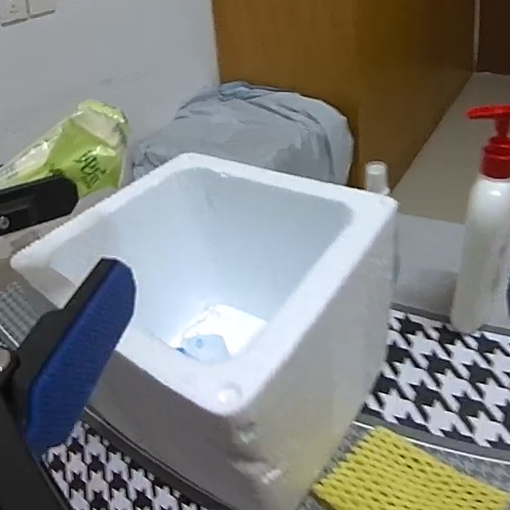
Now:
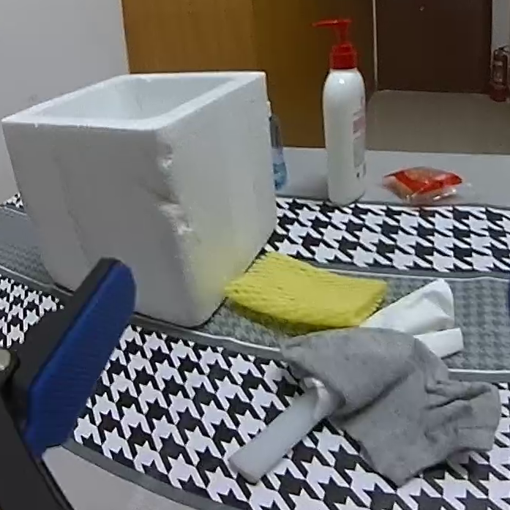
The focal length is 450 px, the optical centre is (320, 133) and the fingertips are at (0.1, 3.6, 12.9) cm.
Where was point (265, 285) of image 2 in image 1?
[367, 489]
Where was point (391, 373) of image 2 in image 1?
out of view
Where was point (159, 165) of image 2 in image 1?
[238, 439]
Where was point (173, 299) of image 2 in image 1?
[249, 507]
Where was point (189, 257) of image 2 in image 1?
[272, 490]
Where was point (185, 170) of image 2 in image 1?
[277, 421]
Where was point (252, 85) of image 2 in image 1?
[378, 237]
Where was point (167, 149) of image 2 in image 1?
[250, 425]
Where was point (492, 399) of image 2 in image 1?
out of view
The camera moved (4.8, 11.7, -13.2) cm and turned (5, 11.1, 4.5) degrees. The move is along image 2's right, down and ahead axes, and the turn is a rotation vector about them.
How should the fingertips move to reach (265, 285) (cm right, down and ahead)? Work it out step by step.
Same point in image 1: (367, 489)
Lens distortion: too large to triangulate
Depth ≈ 32.3 cm
Right of the camera ≈ -4.1 cm
Down from the camera ≈ 11.4 cm
From the fingertips = (right, down, depth) - fingertips = (-4.1, 11.4, 32.3) - (0.1, 3.6, 12.9) = (-4.2, 7.8, 19.4) cm
Between the fingers? no
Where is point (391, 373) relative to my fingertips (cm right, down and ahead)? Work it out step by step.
Same point in image 1: out of view, so can't triangulate
Depth ≈ 23.0 cm
Right of the camera ≈ 4.0 cm
Down from the camera ≈ 13.8 cm
From the fingertips = (right, down, depth) - fingertips = (4.0, 13.8, 23.0) - (0.1, 3.6, 12.9) = (3.9, 10.2, 10.1) cm
Between the fingers? no
